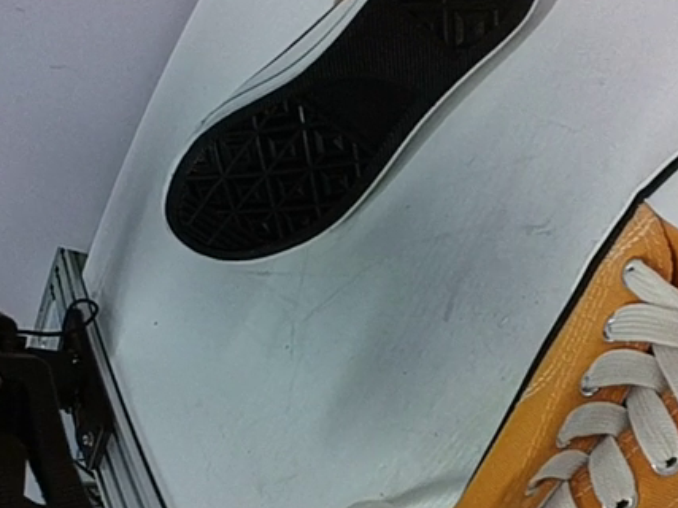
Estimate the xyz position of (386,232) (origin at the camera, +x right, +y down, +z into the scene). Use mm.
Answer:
(24, -11, 276)

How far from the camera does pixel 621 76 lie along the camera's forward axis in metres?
0.197

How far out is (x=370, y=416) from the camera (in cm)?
25.9

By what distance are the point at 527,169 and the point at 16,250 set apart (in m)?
0.628

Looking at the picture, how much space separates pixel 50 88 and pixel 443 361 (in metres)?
0.536

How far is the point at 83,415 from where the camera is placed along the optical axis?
495mm

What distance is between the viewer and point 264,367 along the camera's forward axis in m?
0.328

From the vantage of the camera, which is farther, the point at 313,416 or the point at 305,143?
the point at 313,416

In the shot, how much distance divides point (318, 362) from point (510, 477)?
154mm

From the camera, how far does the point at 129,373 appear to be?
1.578 ft

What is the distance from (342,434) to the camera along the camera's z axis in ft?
0.883

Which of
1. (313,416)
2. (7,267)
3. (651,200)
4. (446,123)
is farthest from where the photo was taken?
(7,267)

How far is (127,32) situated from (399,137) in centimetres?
44.2

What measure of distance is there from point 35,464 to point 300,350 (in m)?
0.199

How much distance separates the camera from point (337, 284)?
29.5 cm

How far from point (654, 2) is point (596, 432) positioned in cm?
17.9

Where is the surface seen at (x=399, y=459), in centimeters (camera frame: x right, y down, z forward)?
(2.8, 9.5, 24.0)

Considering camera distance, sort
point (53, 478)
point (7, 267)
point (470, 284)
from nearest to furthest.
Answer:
point (53, 478)
point (470, 284)
point (7, 267)

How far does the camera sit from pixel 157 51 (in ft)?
1.918

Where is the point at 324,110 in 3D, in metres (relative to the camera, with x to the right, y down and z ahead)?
(-0.007, -0.067, 0.252)

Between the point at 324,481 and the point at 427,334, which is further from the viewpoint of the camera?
the point at 324,481

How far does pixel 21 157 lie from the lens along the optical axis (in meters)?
0.564

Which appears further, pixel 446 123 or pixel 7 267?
pixel 7 267
